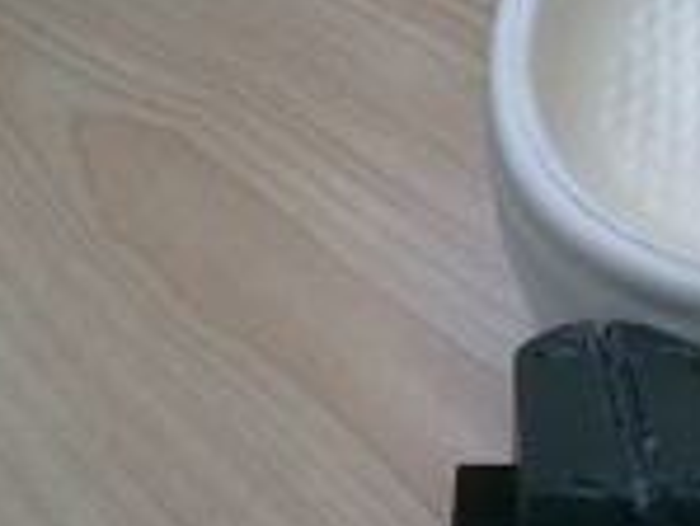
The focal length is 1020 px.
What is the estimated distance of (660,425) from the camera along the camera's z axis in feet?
0.264

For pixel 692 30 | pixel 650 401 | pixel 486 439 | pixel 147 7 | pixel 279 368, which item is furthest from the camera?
pixel 147 7

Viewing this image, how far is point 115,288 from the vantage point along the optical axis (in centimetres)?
18.9

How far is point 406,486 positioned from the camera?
0.147 m

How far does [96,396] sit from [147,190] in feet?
0.138

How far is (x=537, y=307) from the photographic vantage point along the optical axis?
0.406 feet

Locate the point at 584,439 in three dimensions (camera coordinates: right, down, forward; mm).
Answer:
(19, 14, 82)

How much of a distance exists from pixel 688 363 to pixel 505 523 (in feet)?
0.074

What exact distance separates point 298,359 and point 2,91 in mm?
104

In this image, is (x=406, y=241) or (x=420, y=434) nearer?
(x=420, y=434)

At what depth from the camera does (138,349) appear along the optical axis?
0.179 metres

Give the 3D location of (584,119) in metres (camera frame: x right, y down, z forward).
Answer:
(0.027, -0.016, 0.114)

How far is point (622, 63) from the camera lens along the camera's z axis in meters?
0.119

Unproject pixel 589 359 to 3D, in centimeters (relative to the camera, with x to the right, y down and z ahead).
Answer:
(2.3, 0.9, 9.4)

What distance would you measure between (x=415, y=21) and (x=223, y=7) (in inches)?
1.74

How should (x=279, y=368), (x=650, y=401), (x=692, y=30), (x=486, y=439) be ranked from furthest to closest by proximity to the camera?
(x=279, y=368), (x=486, y=439), (x=692, y=30), (x=650, y=401)

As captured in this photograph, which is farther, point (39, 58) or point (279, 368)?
point (39, 58)

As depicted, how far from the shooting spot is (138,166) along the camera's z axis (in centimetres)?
20.4

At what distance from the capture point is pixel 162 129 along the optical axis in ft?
0.679

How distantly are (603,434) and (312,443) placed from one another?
80mm

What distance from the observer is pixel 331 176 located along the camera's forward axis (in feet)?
0.605

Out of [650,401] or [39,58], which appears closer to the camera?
[650,401]

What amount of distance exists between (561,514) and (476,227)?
9.5 cm
